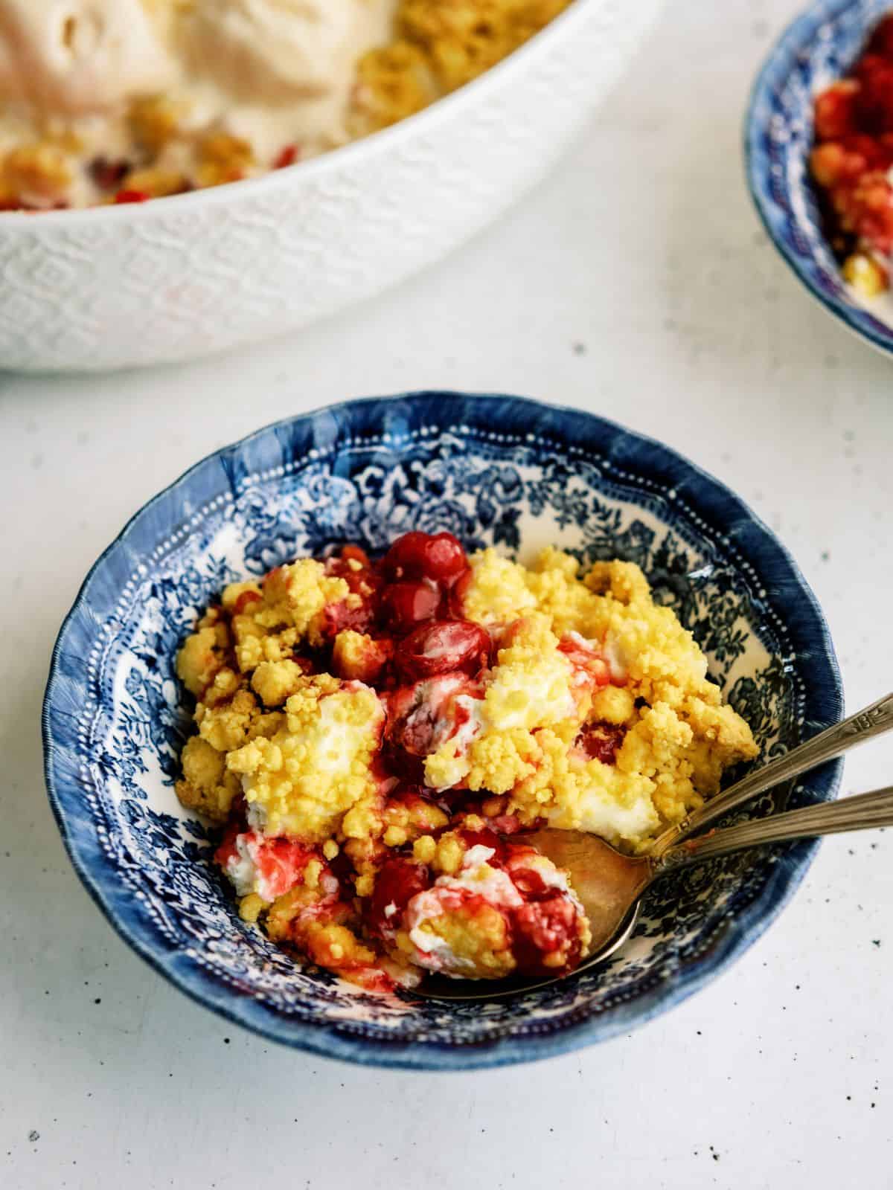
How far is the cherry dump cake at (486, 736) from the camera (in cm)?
37.2
